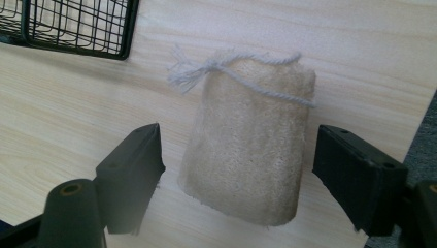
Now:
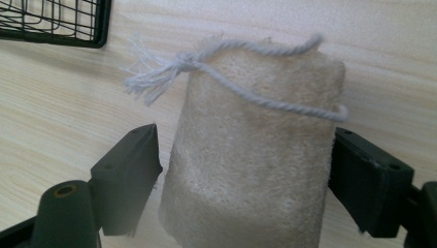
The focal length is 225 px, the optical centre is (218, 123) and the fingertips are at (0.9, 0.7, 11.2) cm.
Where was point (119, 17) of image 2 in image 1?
[139, 36]
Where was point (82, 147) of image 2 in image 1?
[103, 142]
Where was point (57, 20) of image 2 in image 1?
[89, 38]
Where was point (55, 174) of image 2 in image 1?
[77, 166]
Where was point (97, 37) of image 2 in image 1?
[121, 52]
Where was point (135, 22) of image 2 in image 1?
[153, 40]
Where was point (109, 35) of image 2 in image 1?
[131, 50]
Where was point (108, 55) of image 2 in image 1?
[130, 66]
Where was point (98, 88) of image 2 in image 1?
[119, 92]
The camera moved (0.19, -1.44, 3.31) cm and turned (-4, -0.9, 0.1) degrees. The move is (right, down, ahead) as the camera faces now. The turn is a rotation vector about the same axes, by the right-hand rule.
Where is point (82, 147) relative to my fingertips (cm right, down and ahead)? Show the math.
Match in image 1: (103, 142)
Lens distortion: small
With the camera's turn undone = (103, 142) rotated by (4, 0.9, -0.1) degrees = (108, 126)
Disparity in x = 108 - 82 = 26 px
Pixels from centre = 108 - 218 = -110 px
Depth = (focal length × move right - pixels from centre × move ahead) / disparity = (225 × 0.19 - (-110) × 3.31) / 26 = (42.75 - (-364.1)) / 26 = 406.85 / 26 = 15.6 cm
Right of the camera = (x - centre x) × depth / focal length = (82 - 218) × 15.6 / 225 = -9.4 cm
Down from the camera = (y - centre y) × depth / focal length = (147 - 123) × 15.6 / 225 = 1.7 cm
From the fingertips = (right, down, depth) - fingertips = (-9.4, 1.7, 15.6) - (0.9, 0.7, 11.2) = (-10.3, 1.0, 4.4) cm
Would the fingertips close on that exact spot? no
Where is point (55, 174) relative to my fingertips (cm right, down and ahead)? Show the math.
Match in image 1: (77, 166)
Lens distortion: small
With the camera's turn undone = (77, 166) rotated by (4, 0.9, -0.1) degrees = (83, 150)
Disparity in x = 83 - 55 = 28 px
Pixels from centre = 83 - 218 = -135 px
Depth = (focal length × move right - pixels from centre × move ahead) / disparity = (225 × 0.19 - (-135) × 3.31) / 28 = (42.75 - (-446.85)) / 28 = 489.6 / 28 = 17.5 cm
Right of the camera = (x - centre x) × depth / focal length = (55 - 218) × 17.5 / 225 = -12.7 cm
Down from the camera = (y - centre y) × depth / focal length = (174 - 123) × 17.5 / 225 = 4.0 cm
From the fingertips = (right, down, depth) - fingertips = (-12.7, 4.0, 17.5) - (0.9, 0.7, 11.2) = (-13.6, 3.3, 6.3) cm
Would the fingertips close on that exact spot? no
